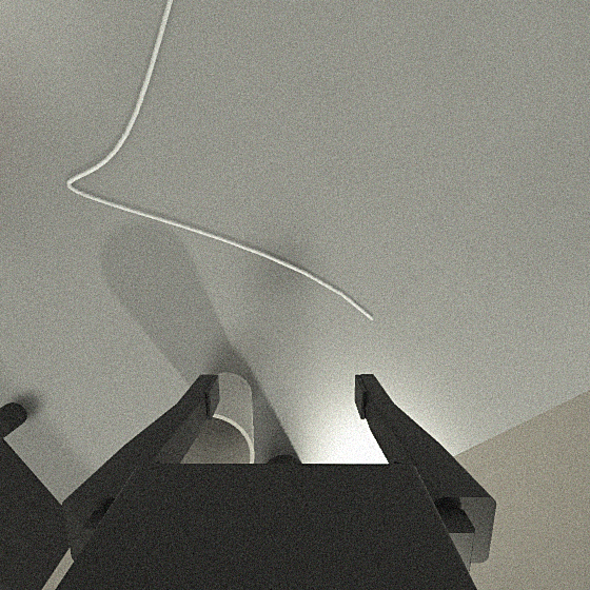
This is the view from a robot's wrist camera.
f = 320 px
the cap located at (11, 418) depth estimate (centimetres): 31.1
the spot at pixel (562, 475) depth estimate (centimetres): 144.4
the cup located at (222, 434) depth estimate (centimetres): 30.9
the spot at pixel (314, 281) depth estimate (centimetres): 31.0
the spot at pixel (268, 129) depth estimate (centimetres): 28.0
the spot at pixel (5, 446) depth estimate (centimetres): 59.5
